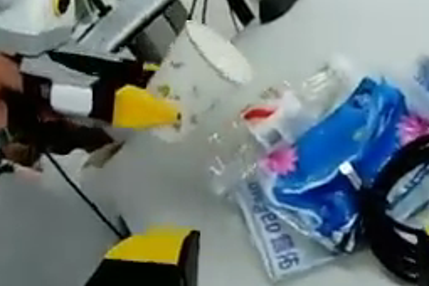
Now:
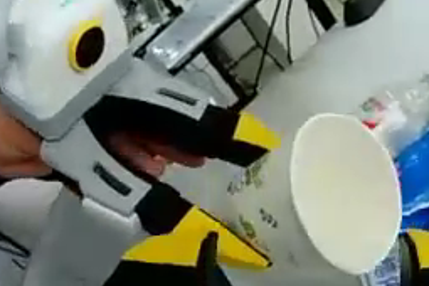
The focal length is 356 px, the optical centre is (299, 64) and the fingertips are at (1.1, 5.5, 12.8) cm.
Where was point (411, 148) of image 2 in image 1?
[308, 134]
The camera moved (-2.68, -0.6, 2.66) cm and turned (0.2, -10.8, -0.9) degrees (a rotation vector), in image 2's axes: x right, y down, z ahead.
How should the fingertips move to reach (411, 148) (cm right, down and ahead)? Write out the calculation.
Same point in image 1: (308, 134)
Lens distortion: too large to triangulate
Depth by eye ≈ 27.7 cm
Right of the camera ≈ 9.2 cm
Down from the camera ≈ 6.9 cm
From the fingertips = (right, down, depth) − fingertips = (9.2, 6.9, 27.7) − (1.1, 5.5, 12.8) = (8.1, 1.4, 14.9) cm
Is that point where the fingertips would close? no
